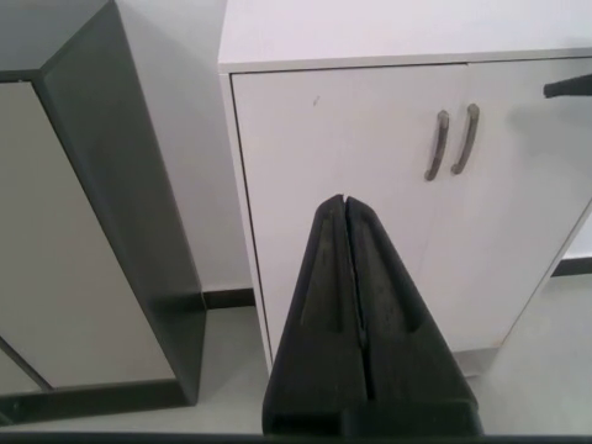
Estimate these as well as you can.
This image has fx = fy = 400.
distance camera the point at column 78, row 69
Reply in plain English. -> Estimated at 46.2 cm.
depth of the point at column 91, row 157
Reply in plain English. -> About 48.2 cm.
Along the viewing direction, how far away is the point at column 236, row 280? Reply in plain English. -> It's about 101.6 cm away.
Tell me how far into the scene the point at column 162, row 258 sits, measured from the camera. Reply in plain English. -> Roughly 73.3 cm.
